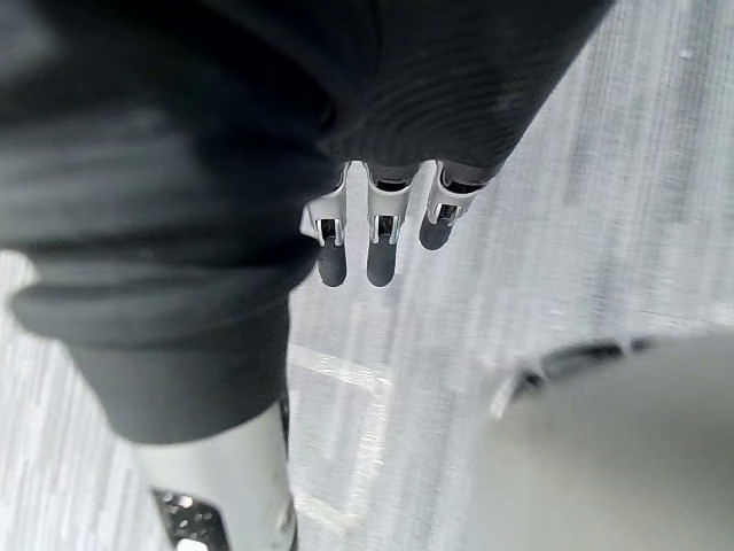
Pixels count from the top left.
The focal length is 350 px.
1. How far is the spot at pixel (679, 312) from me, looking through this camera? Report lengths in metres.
0.431
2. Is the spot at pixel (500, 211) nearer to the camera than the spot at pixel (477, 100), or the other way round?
spot at pixel (477, 100)
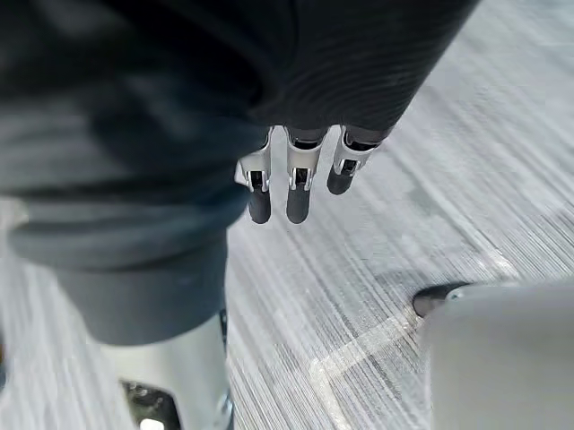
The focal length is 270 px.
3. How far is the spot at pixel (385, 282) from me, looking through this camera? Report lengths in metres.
0.515
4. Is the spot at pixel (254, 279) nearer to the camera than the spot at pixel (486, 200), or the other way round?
spot at pixel (486, 200)
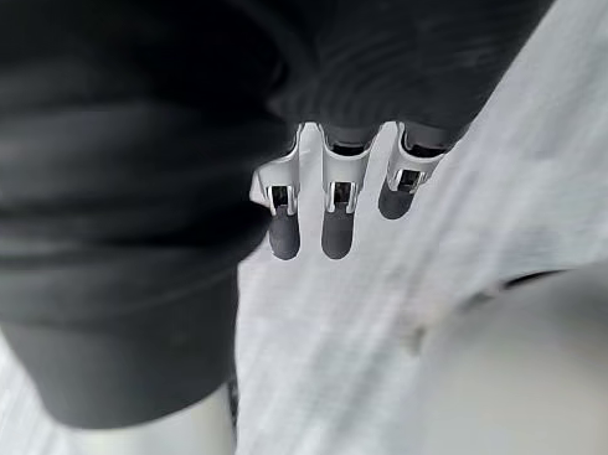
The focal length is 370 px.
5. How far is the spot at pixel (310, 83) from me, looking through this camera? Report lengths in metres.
0.073
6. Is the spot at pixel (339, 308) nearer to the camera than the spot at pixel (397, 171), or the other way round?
spot at pixel (397, 171)
